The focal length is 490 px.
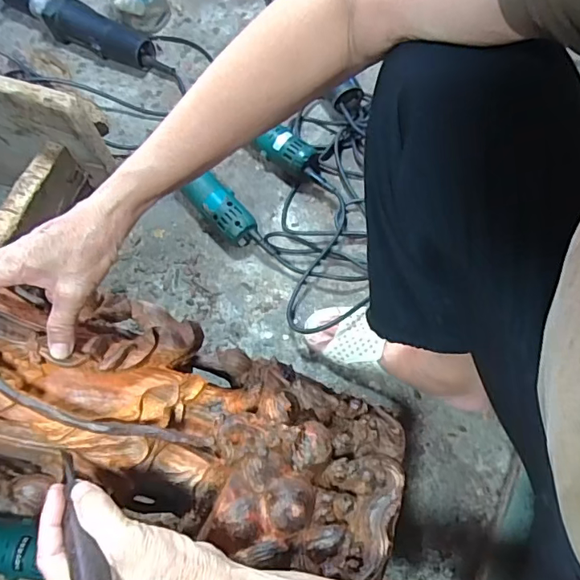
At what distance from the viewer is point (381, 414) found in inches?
19.15

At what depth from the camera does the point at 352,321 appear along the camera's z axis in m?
0.64

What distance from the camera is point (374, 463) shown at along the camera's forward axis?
16.92 inches

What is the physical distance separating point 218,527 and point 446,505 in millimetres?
318

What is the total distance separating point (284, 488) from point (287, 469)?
0.052 ft

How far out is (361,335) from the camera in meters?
0.62

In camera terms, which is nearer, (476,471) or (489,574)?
(489,574)

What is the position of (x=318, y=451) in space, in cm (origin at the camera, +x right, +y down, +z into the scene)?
(2.4, 13.7, 41.3)

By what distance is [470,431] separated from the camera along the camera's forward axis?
613 millimetres

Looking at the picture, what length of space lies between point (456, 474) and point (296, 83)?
0.49 meters

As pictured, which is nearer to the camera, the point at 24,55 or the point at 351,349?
the point at 351,349

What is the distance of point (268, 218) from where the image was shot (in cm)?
76.1

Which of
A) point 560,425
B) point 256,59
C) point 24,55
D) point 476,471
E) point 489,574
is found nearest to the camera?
point 560,425

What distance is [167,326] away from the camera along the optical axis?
0.49 m

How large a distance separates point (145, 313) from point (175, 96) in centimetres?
53.5

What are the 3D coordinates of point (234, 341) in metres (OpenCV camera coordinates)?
(-0.075, 0.072, 0.675)

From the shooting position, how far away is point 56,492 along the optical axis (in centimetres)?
34.0

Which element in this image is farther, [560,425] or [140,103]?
[140,103]

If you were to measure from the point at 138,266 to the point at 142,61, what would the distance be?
1.301ft

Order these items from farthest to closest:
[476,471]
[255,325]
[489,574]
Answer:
1. [255,325]
2. [476,471]
3. [489,574]

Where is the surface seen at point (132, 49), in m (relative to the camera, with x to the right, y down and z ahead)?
(-0.272, -0.414, 0.853)

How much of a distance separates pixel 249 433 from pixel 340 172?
0.50 meters

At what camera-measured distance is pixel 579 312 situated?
0.22 meters
